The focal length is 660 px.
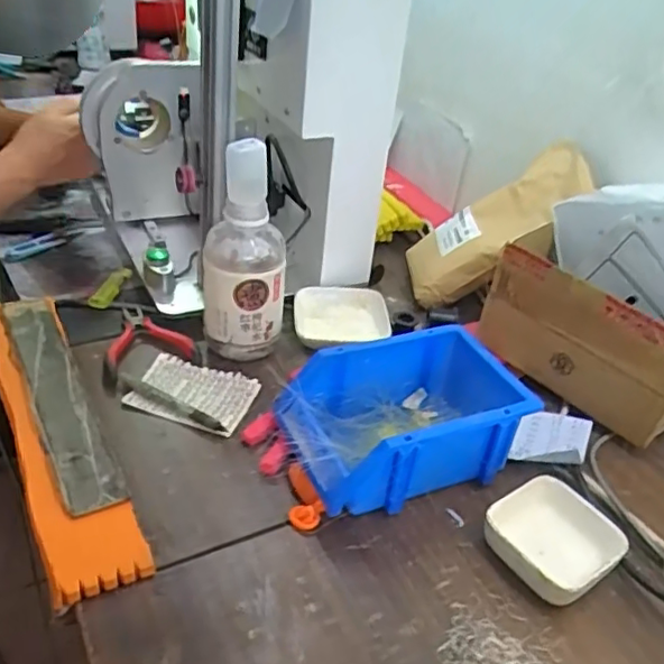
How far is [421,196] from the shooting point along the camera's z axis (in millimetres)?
1045

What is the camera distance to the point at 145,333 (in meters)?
0.666

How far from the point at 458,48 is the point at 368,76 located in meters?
0.322

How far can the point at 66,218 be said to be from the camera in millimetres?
871

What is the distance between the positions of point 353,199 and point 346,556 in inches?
14.82

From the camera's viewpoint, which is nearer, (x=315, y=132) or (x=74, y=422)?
(x=74, y=422)

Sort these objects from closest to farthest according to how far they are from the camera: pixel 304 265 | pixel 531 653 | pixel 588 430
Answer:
pixel 531 653, pixel 588 430, pixel 304 265

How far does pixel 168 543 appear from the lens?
0.471 m

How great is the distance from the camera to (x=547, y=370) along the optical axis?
633mm

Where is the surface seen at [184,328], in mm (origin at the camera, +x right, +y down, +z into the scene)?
(-154, -4, 691)

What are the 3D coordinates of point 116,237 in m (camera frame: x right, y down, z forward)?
(-0.267, -0.117, 0.820)

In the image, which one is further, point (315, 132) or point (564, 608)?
point (315, 132)

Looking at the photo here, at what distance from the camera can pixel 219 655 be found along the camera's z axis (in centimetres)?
40.7

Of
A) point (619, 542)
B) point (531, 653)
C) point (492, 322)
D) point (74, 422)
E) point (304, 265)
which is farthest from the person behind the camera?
point (304, 265)

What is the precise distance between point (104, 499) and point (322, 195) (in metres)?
0.385

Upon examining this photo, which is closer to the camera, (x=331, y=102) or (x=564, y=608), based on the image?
(x=564, y=608)

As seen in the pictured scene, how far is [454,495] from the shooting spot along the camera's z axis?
536mm

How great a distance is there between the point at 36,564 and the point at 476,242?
97.6cm

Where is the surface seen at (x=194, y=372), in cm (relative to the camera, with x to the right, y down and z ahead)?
(-13.1, 3.9, 63.0)

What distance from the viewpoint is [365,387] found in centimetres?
57.9

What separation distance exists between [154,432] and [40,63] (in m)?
1.244

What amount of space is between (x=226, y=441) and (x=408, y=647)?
22.7 centimetres

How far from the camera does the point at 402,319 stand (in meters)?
0.702
